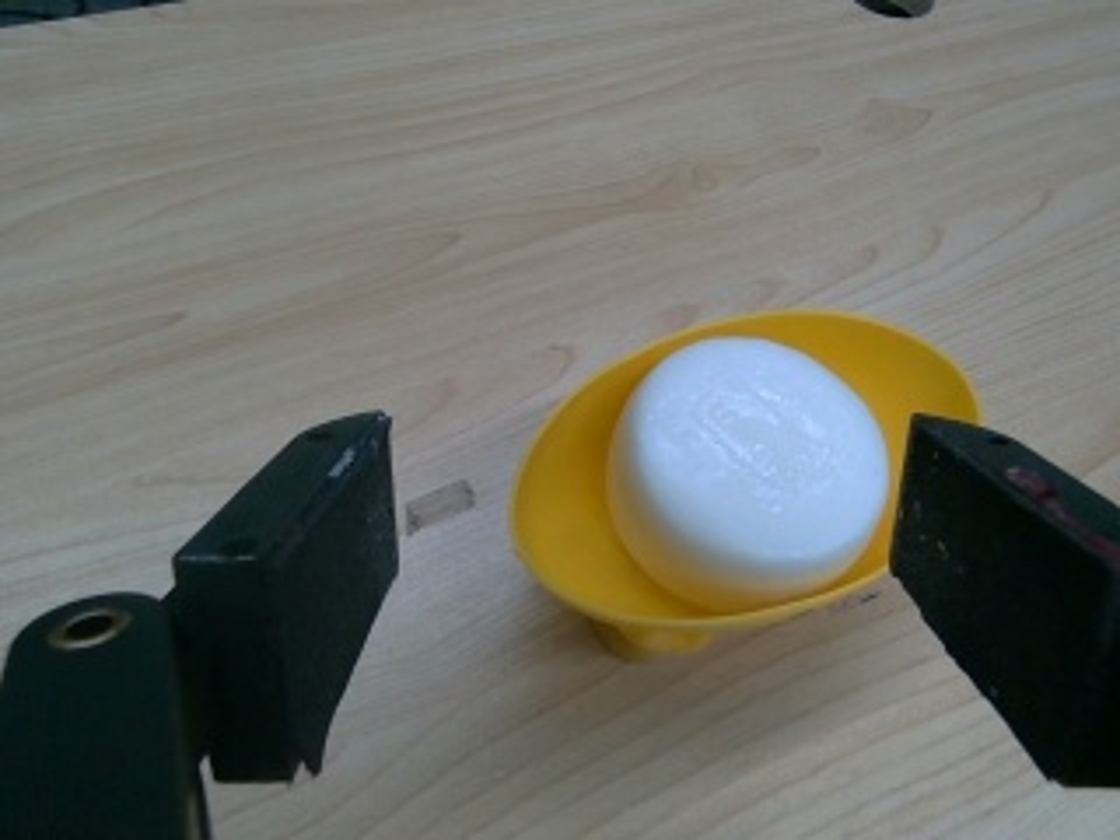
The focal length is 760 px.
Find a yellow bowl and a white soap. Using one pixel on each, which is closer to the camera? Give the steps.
Yellow bowl: at (901, 376), depth ≈ 20.7 cm
White soap: at (747, 484), depth ≈ 16.8 cm
Depths: 16.8 < 20.7
Closer to the camera: white soap
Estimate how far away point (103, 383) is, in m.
0.236
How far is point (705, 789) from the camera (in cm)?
19.4
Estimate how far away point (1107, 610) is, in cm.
6.6
